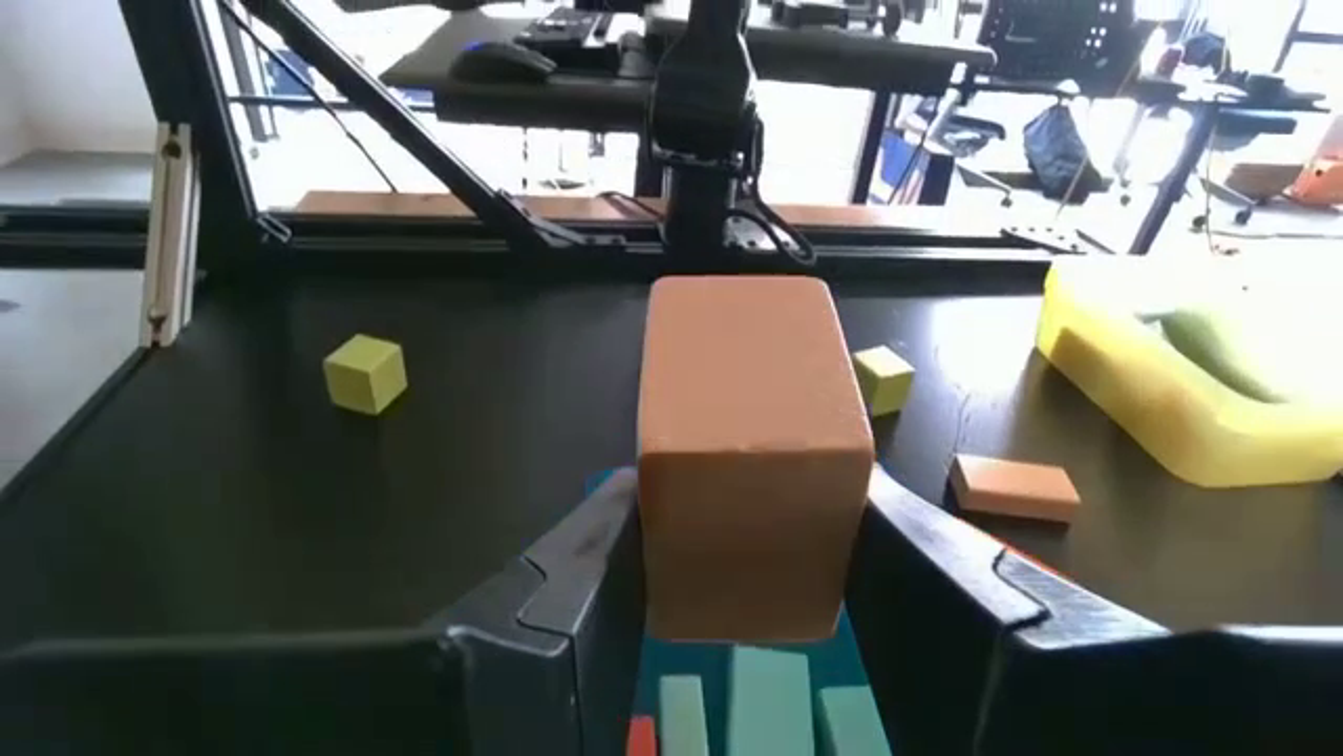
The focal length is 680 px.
width (the orange block at (752, 416)) ... 1.2 in.
approx. length of the orange block at (752, 416) ... 2.3 in.
the orange block at (752, 416) depth ... 3.5 in.
